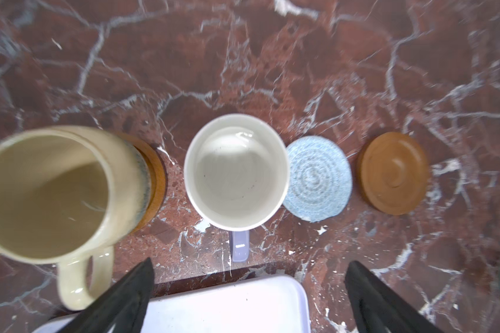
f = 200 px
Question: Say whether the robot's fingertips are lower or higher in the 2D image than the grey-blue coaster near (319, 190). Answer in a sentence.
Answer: The robot's fingertips are lower in the 2D image.

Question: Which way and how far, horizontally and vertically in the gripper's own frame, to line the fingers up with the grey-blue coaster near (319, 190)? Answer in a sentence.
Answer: The gripper should go 9.5 centimeters to the right and 6.5 centimeters down.

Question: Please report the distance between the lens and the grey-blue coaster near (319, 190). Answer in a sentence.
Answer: From the lens, the grey-blue coaster is about 26.4 centimeters away.

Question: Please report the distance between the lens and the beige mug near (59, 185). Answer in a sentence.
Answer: From the lens, the beige mug is about 19.1 centimeters away.

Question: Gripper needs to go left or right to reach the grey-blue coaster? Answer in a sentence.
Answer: With respect to the fingers, the grey-blue coaster is located on the right.

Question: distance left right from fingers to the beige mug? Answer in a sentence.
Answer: Seen from the wrist camera, the beige mug is offset from the fingertips by 18.2 centimeters to the left.

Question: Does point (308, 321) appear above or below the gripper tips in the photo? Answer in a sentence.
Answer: In the photo, point (308, 321) is below the gripper tips.

